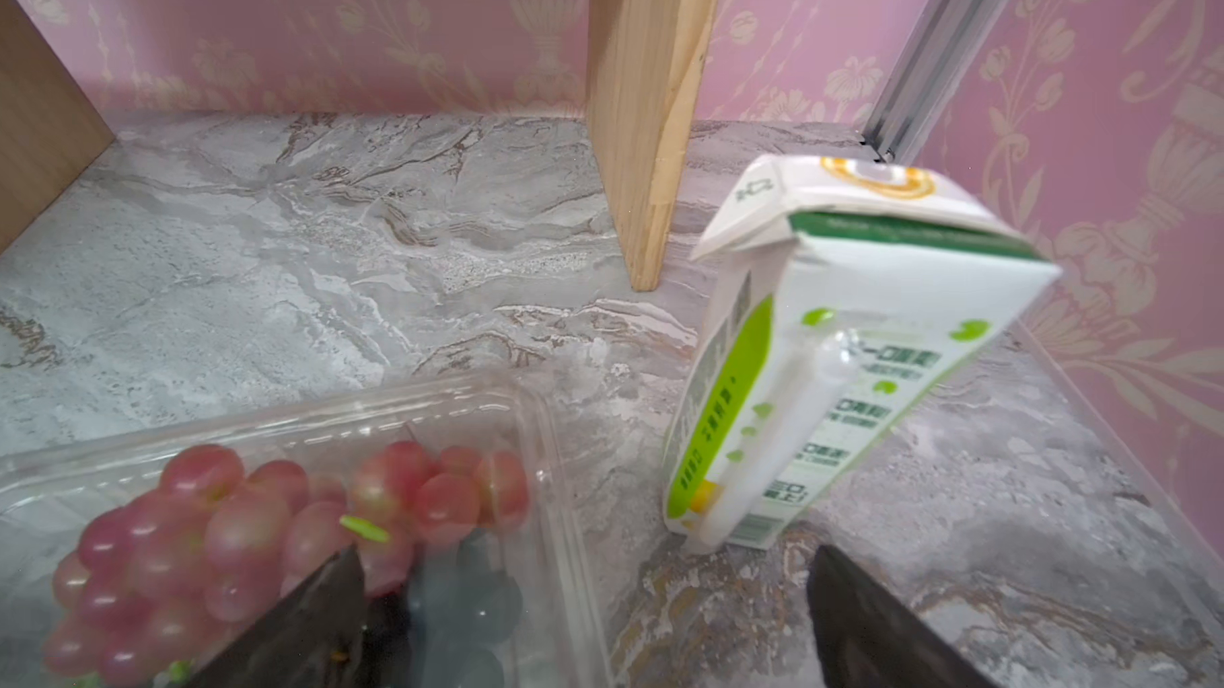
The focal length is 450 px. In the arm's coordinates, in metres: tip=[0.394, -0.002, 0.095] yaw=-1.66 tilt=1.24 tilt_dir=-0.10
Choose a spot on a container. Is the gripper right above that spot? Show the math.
Container: at (553, 655)
Spot straight below the gripper: (569, 658)
Offset right in the image ≈ -0.005 m
Offset up in the image ≈ 0.002 m
Image right, in the arm's axes = (cos(yaw), sin(yaw)) = (cos(-1.66), sin(-1.66)) = (-0.089, -0.996)
Image up, in the arm's axes = (-sin(yaw), cos(yaw)) = (0.996, -0.089)
Move = offset right × image right + offset up × image up = -0.005 × (-0.089, -0.996) + 0.002 × (0.996, -0.089) = (0.002, 0.005) m
Target = tip + move = (0.394, -0.002) + (0.002, 0.005) = (0.396, 0.003) m
Distance to move = √(0.002² + 0.005²) = 0.005 m
Lined up (within 0.02 m)? 0.005 < 0.02, so yes
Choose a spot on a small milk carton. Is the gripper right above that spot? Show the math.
Small milk carton: at (871, 280)
Spot straight below the gripper: (569, 658)
Offset right in the image ≈ 0.048 m
Offset up in the image ≈ 0.030 m
Image right, in the arm's axes = (cos(yaw), sin(yaw)) = (cos(-1.66), sin(-1.66)) = (-0.089, -0.996)
Image up, in the arm's axes = (-sin(yaw), cos(yaw)) = (0.996, -0.089)
Move = offset right × image right + offset up × image up = 0.048 × (-0.089, -0.996) + 0.030 × (0.996, -0.089) = (0.026, -0.050) m
Target = tip + move = (0.394, -0.002) + (0.026, -0.050) = (0.420, -0.052) m
Distance to move = √(0.026² + (-0.050)²) = 0.056 m
Lined up (within 0.02 m)? 0.056 ≥ 0.02, so no
